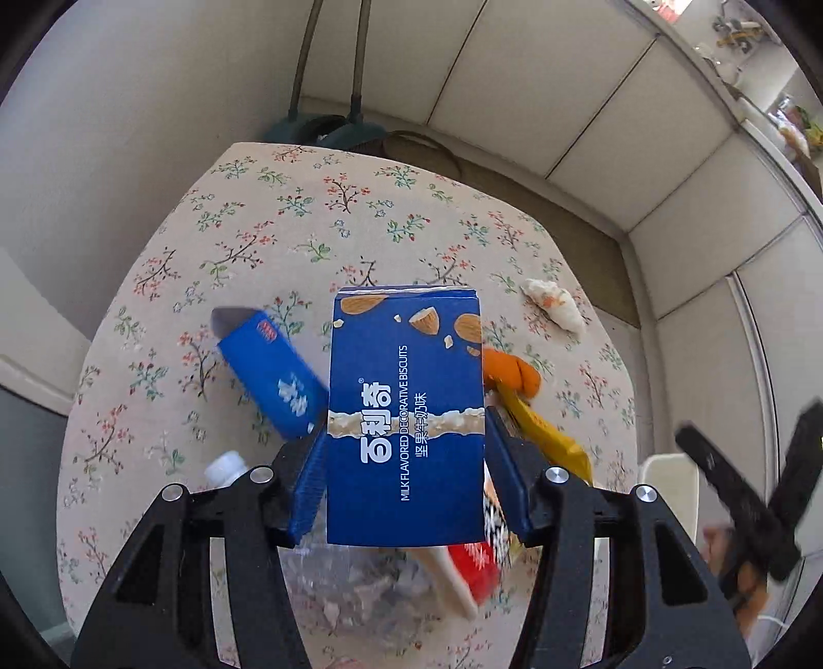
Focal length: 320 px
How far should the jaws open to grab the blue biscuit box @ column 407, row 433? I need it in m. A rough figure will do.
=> 0.05 m
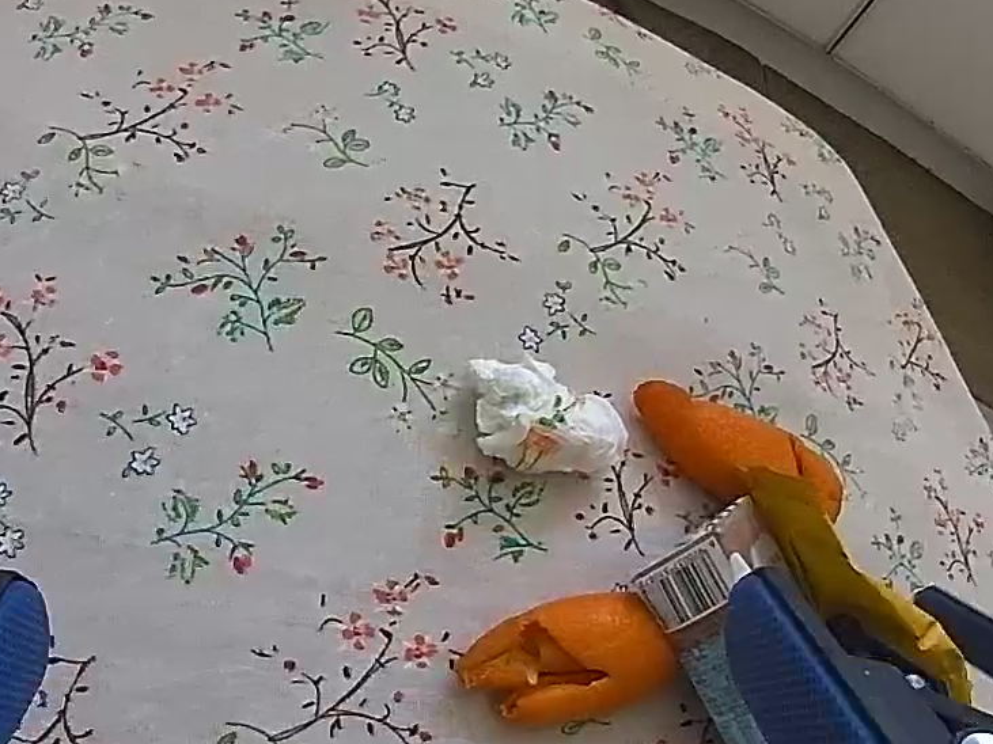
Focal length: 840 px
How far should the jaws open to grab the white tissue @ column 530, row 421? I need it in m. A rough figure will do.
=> 0.03 m
